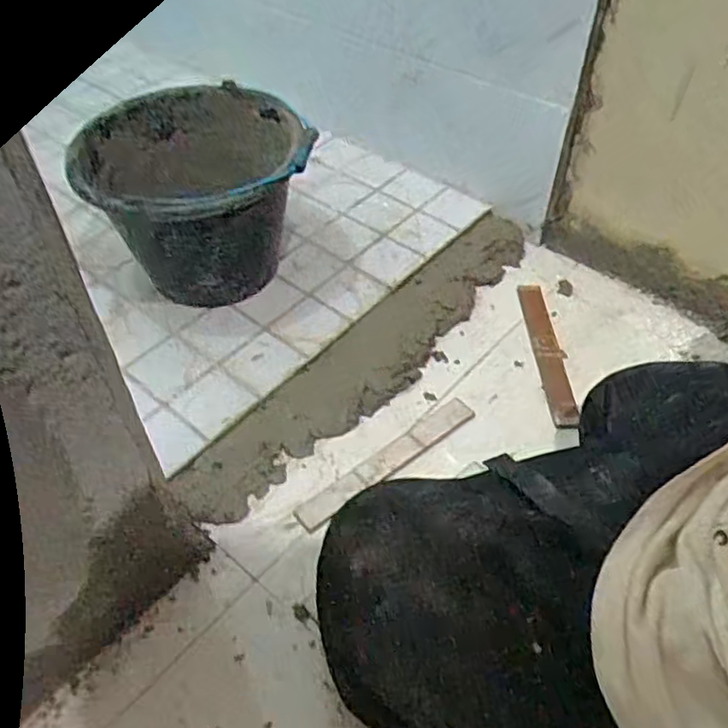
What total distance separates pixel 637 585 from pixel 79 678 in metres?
0.495

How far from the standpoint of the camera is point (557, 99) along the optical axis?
1003 mm

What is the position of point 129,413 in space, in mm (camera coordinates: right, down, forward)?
(-176, 37, 488)

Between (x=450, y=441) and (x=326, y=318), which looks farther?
(x=326, y=318)

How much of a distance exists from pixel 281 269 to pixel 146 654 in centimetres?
51.6

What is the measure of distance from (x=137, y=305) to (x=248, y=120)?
285 mm

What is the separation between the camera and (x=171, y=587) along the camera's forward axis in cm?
63.3

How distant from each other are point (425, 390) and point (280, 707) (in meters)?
0.390

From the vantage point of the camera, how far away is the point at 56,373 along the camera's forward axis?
0.419 m

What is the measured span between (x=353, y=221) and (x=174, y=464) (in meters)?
0.470

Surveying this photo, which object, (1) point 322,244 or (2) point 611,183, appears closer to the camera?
(2) point 611,183

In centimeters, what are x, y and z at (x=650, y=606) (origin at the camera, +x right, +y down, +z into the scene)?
(14.9, 12.5, 33.8)

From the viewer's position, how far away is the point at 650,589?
346 mm

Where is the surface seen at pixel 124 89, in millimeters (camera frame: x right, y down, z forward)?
(-429, -491, 1167)

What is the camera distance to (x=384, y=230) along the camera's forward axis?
1.006 m

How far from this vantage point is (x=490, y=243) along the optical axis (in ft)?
3.211

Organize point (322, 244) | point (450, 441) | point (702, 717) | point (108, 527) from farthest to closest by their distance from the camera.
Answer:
1. point (322, 244)
2. point (450, 441)
3. point (108, 527)
4. point (702, 717)

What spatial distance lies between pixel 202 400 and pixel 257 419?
70 millimetres

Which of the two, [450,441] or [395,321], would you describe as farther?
[395,321]

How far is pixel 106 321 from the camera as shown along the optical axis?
2.861 ft

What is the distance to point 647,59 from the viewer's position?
748mm

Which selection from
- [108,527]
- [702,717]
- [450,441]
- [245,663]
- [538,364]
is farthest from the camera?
[538,364]

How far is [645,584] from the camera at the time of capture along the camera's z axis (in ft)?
1.146
